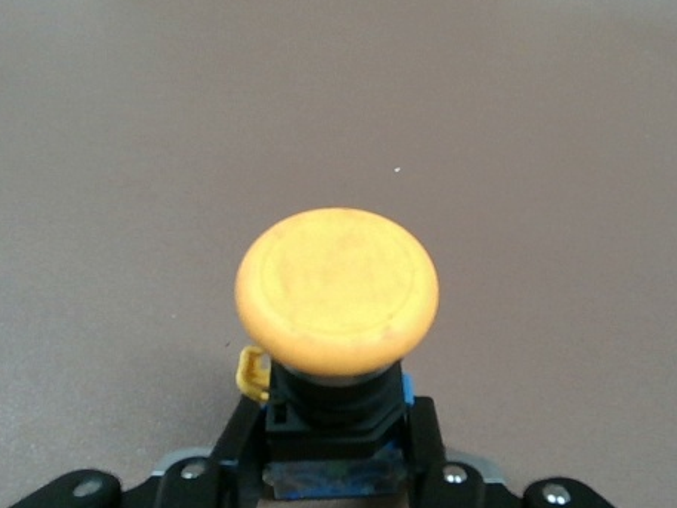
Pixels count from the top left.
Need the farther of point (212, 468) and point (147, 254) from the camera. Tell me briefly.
That's point (147, 254).
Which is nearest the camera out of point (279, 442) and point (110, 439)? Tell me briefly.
Closer: point (279, 442)
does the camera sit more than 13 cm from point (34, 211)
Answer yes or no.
Yes
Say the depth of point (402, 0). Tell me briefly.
Looks like 34.5 cm.
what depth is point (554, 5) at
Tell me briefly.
Depth: 34.3 cm.
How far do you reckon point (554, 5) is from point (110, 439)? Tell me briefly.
The distance is about 33.7 cm.
